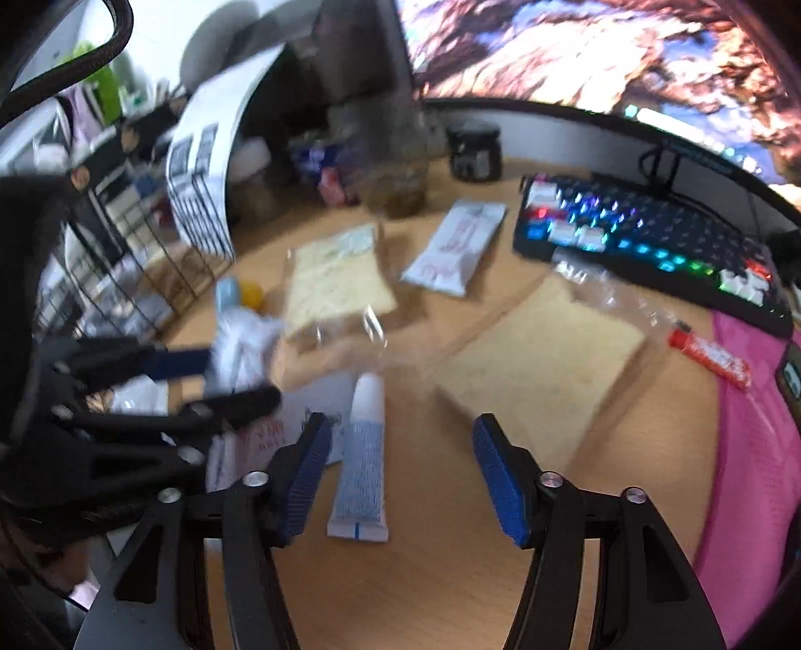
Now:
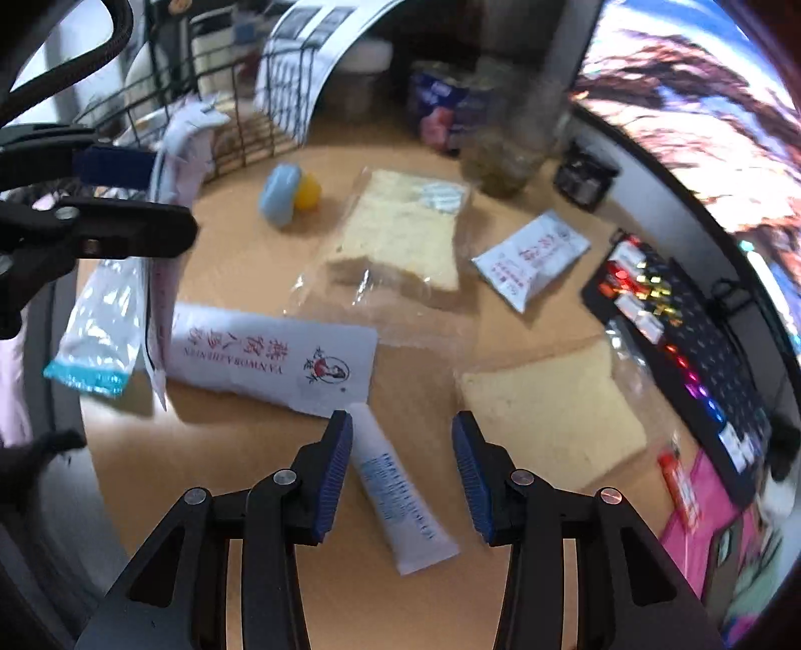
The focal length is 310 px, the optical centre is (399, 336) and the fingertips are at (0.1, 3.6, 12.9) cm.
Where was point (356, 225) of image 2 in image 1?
[297, 300]
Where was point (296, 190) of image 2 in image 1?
[239, 298]
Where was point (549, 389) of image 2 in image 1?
[517, 342]
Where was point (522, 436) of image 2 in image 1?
[509, 393]
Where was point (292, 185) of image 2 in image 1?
[234, 296]
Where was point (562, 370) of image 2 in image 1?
[522, 320]
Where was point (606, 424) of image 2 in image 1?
[592, 342]
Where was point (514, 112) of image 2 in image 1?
[386, 137]
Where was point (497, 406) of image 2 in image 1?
[473, 379]
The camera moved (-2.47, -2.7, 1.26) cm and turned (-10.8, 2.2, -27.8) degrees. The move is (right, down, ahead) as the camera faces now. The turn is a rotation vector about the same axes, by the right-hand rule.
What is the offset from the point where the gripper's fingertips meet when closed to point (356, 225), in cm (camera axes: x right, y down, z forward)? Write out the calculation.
Same point in image 1: (297, 300)
Lens distortion: small
Corrected for the turn = (297, 300) rotated by (10.8, -2.2, 27.8) degrees = (323, 190)
Shift in y = 190 - 225 = -35 px
Pixels from centre = 190 - 336 = -146 px
Depth = (focal length × move down - pixels from centre × move ahead) / shift = (310 × (-2.7) - (-146) × 1.26) / (-35) = (-837 - (-183.96)) / (-35) = -653.04 / (-35) = 18.7 cm
Right of the camera ≈ -2.7 cm
Down from the camera ≈ -7.1 cm
Offset = (right, down, depth) - fingertips = (-2.7, -7.1, 18.7) - (0.1, 3.6, 12.9) = (-2.8, -10.7, 5.8) cm
Between the fingers? no
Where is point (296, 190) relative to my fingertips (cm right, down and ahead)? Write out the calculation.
Same point in image 1: (239, 298)
Lens distortion: too large to triangulate
Depth ≈ 18.6 cm
Right of the camera ≈ -7.0 cm
Down from the camera ≈ -10.0 cm
Offset = (right, down, depth) - fingertips = (-7.0, -10.0, 18.6) - (0.1, 3.6, 12.9) = (-7.1, -13.6, 5.7) cm
Between the fingers? no
